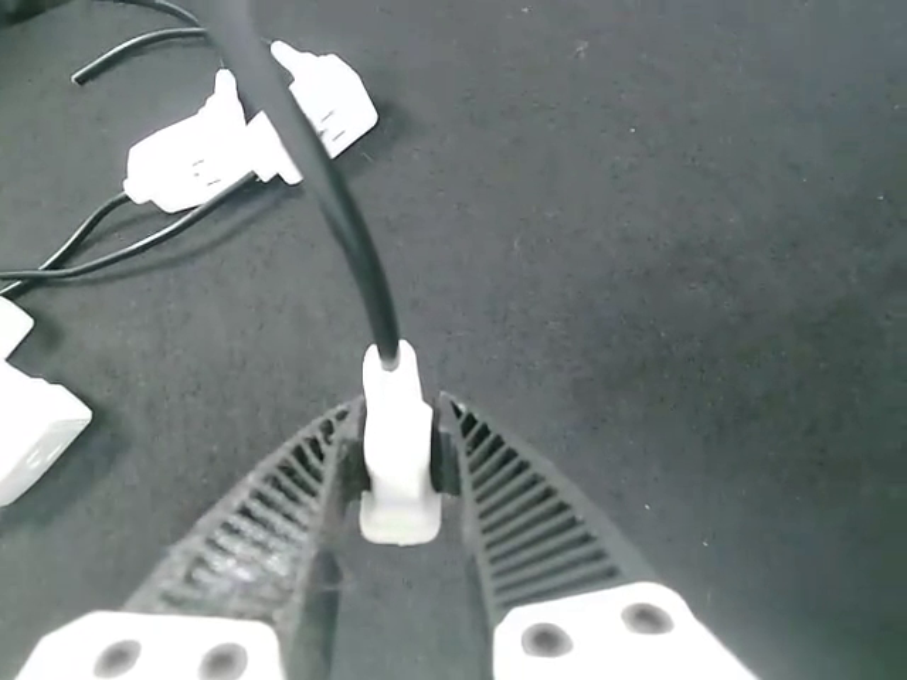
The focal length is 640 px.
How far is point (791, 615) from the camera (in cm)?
18.3
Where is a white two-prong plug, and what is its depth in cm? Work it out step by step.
Pixel: (397, 461)
Edges: (363, 443), (430, 443)
Size in pixels = 430 - 363 = 67 px
True size ≈ 1.3 cm
Depth = focal length × true size / size in pixels = 640 × 1.3 / 67 = 12.4 cm
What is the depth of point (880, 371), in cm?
20.0
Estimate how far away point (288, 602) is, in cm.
8.1
